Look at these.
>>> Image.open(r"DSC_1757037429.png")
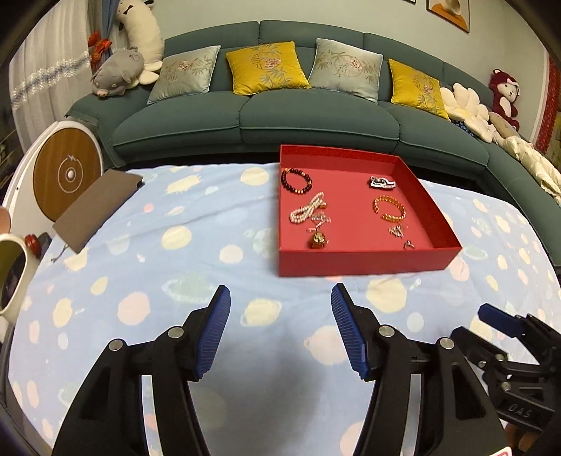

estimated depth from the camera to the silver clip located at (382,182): 36 cm
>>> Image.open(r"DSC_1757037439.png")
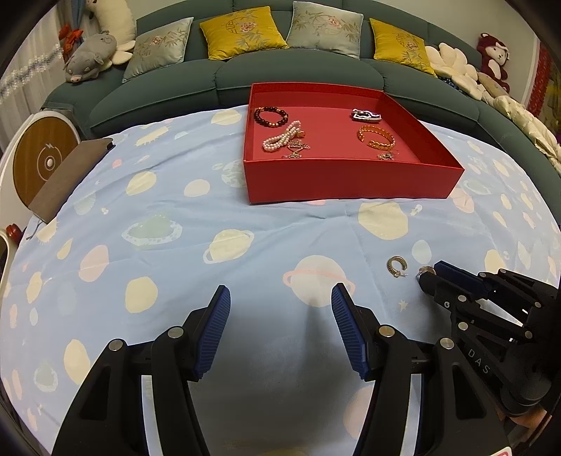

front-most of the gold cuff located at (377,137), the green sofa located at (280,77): The gold cuff
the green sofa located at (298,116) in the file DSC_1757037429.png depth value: 78 cm
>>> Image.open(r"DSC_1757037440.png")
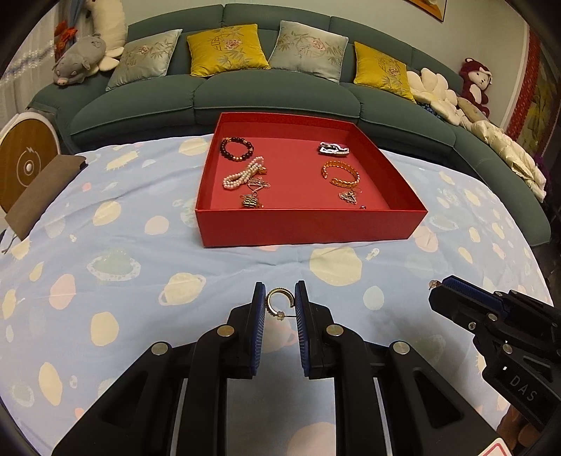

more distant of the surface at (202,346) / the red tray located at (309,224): The red tray located at (309,224)
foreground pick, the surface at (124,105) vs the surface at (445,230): The surface at (445,230)
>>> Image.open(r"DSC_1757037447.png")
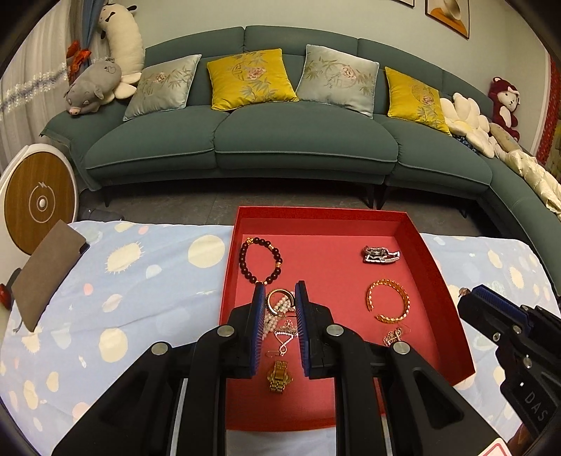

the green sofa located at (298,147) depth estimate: 70 cm
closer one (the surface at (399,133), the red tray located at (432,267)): The red tray located at (432,267)
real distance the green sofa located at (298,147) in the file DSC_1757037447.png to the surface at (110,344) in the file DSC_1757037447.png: 73 cm
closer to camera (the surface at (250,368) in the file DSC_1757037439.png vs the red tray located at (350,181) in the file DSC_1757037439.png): The surface at (250,368) in the file DSC_1757037439.png
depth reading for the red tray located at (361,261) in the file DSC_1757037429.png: 22 cm
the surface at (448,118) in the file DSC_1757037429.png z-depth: 90 cm
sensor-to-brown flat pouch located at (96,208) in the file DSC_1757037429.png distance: 30 cm
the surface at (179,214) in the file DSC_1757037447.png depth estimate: 91 cm
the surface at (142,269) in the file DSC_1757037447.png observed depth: 25 cm
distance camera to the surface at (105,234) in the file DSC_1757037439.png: 18 cm
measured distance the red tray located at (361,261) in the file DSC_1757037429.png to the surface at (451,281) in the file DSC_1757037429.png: 16 cm
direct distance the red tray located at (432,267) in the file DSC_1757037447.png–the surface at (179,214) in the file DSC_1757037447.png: 96 cm
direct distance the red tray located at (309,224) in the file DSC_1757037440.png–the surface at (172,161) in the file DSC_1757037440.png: 23 cm
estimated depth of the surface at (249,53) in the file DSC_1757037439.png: 76 cm
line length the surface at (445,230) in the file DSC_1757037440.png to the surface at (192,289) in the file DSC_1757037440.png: 35 cm
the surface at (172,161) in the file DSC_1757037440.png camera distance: 28 cm
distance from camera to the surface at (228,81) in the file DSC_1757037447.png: 84 cm
